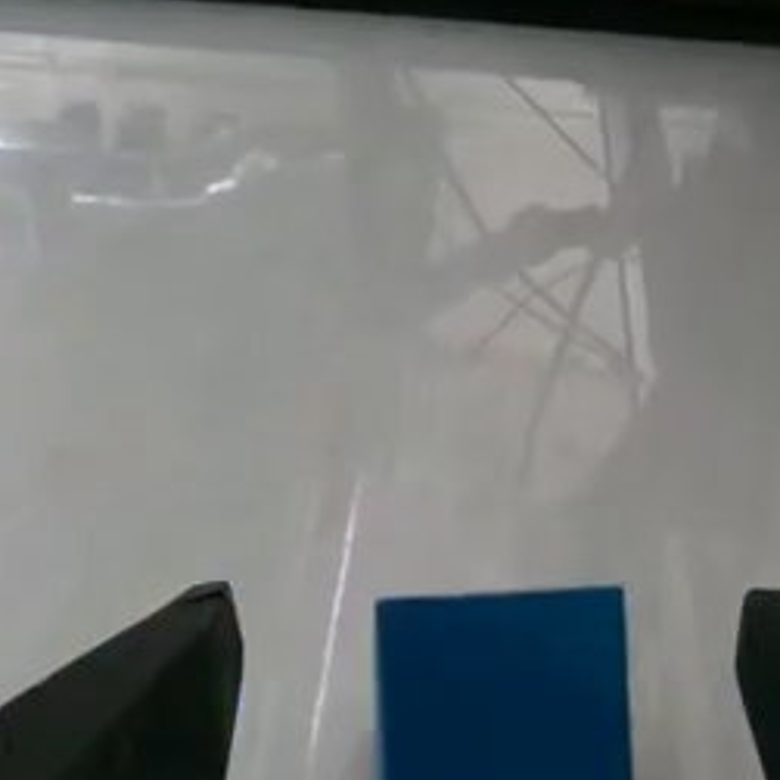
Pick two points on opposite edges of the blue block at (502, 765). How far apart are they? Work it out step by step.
Real span ≈ 2.8 cm
Edges: (384, 772), (629, 759)
Span in pixels = √((629 − 384)² + (772 − 759)²) = 245 px
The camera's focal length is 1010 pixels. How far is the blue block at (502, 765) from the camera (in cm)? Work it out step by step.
Distance from the camera = focal length × real span / span in pixels = 1010 × 2.8 / 245 = 11.5 cm
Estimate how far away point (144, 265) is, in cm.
21.5
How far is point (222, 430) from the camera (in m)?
0.179
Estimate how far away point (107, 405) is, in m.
0.183
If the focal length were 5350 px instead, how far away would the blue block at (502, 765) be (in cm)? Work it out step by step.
Distance from the camera = focal length × real span / span in pixels = 5350 × 2.8 / 245 = 61.1 cm
